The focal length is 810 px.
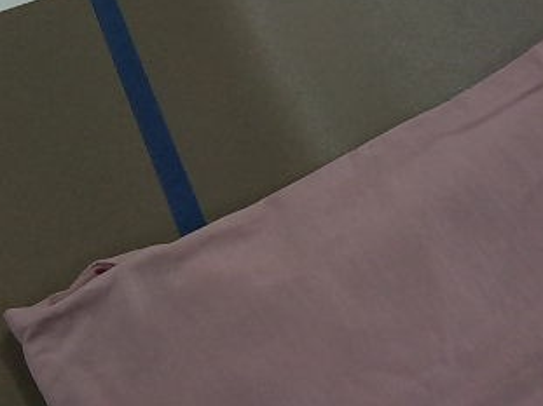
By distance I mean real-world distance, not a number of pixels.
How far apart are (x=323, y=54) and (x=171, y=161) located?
74 millimetres

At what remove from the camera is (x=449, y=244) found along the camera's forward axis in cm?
28.2

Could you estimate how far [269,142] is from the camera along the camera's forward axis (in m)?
0.30

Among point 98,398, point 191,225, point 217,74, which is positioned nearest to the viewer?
point 98,398

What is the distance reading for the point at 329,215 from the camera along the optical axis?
11.29 inches

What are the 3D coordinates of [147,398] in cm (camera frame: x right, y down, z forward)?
(-3.9, 6.2, 26.1)

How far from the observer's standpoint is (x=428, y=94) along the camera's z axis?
30.9 centimetres

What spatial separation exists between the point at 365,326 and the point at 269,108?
0.290ft

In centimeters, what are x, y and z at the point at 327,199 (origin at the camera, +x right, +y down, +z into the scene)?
(1.9, -0.1, 28.9)

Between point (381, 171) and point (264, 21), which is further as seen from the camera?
point (264, 21)

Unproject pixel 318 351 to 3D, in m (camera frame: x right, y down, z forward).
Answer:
(0.015, 0.047, 0.267)

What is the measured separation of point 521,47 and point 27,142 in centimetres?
19.2

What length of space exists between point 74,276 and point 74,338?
0.02m

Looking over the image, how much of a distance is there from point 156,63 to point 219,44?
0.03m

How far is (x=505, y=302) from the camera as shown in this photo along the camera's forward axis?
0.27 meters

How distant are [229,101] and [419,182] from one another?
0.249 ft

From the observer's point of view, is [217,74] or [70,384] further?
[217,74]

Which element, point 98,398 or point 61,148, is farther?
point 61,148

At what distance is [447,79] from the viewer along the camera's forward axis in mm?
311

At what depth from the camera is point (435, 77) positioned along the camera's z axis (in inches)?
12.27

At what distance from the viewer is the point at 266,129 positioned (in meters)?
0.30

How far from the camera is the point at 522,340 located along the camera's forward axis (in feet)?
0.88

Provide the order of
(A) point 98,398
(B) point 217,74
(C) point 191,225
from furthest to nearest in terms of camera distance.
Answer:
1. (B) point 217,74
2. (C) point 191,225
3. (A) point 98,398
